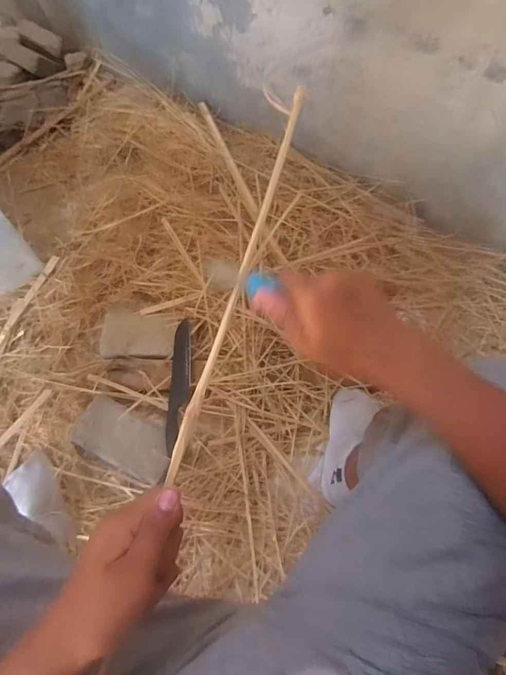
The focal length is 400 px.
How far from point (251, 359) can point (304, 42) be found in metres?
0.719

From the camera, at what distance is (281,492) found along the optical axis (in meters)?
0.750

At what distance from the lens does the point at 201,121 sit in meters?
1.140

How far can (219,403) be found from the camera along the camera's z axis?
814mm

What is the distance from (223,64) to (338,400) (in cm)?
93.1

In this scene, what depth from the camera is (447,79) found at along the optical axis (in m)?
0.765

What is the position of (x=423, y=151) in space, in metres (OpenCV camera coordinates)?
(0.382, -0.415, 0.899)

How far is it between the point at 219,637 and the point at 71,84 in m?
1.666

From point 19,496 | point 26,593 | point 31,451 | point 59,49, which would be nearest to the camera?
point 26,593

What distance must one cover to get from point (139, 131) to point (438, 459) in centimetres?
114.2

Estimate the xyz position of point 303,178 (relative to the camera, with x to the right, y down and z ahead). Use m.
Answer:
(0.136, -0.430, 1.091)

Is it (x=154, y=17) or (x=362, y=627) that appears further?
(x=154, y=17)

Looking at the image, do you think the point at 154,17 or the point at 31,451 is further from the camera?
the point at 154,17

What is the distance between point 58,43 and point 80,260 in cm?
101.0

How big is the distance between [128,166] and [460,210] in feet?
2.953

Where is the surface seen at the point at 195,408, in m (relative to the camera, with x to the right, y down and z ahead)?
(-0.047, 0.058, 0.332)

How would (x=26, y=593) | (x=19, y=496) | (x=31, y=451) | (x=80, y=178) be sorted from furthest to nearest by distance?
(x=80, y=178) > (x=31, y=451) > (x=19, y=496) > (x=26, y=593)

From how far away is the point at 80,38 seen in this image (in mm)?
1412

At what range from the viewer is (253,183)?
1072 mm

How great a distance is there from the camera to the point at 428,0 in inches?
27.54

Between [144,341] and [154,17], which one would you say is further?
[154,17]

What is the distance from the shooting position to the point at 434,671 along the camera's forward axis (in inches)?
13.45

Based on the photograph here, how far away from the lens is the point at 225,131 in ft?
3.894
